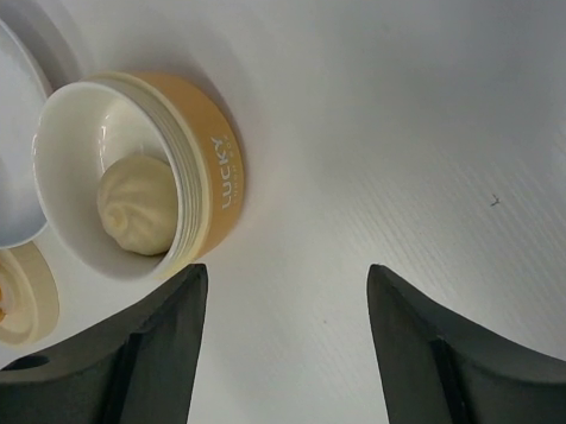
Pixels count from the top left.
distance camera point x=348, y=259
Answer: 25.2 cm
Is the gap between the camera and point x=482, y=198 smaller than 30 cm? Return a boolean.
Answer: true
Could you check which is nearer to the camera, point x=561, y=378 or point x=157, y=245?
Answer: point x=561, y=378
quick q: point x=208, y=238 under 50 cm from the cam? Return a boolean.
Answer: true
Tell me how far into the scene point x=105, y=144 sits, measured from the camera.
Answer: 29.8 cm
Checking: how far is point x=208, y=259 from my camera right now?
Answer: 29.9 cm
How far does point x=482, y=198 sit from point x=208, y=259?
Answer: 16.8 cm
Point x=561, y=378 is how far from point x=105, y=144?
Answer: 28.9 cm
